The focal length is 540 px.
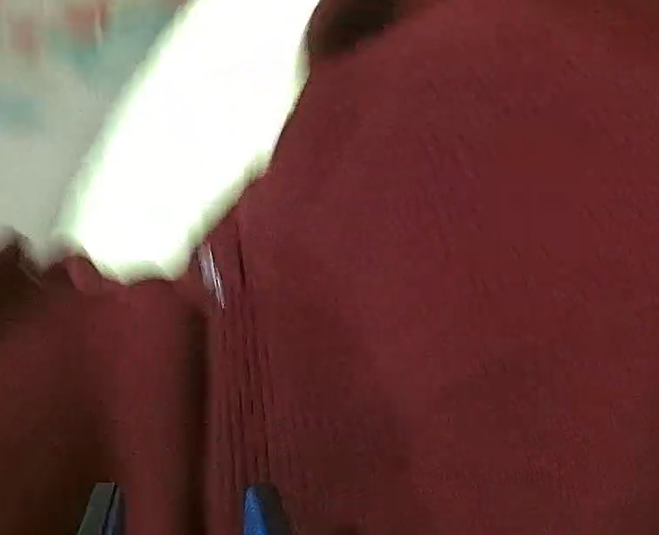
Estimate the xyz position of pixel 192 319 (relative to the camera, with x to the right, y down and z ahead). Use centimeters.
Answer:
(-4.9, 1.8, 18.7)

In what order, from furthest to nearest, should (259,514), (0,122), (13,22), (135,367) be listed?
(0,122) > (13,22) > (135,367) > (259,514)

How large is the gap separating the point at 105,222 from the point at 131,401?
11.05 inches

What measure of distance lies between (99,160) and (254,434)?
0.371 metres

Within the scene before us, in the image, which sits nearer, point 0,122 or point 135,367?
point 135,367

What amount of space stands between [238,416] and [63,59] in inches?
14.49

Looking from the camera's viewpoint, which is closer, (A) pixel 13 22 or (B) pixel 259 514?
(B) pixel 259 514

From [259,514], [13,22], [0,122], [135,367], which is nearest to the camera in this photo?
[259,514]

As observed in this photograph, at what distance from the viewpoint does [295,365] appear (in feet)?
0.526

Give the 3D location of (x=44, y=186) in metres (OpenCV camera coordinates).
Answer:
(-0.281, -0.091, 0.488)

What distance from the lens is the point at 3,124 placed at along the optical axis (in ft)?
1.376

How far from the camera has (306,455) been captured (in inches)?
5.68

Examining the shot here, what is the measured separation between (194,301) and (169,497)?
7.7cm

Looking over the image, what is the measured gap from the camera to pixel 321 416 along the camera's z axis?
0.148 metres

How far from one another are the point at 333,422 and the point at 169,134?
251 mm

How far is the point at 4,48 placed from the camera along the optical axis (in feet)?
1.184

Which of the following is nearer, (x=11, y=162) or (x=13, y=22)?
(x=13, y=22)

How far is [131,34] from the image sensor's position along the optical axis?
38.3 cm

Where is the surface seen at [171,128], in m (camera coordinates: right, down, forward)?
(-0.096, -0.091, 0.330)

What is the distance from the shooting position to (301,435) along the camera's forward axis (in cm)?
14.8

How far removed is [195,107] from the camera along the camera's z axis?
308 mm

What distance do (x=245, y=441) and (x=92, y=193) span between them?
1.194 ft

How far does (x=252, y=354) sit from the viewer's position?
6.66 inches
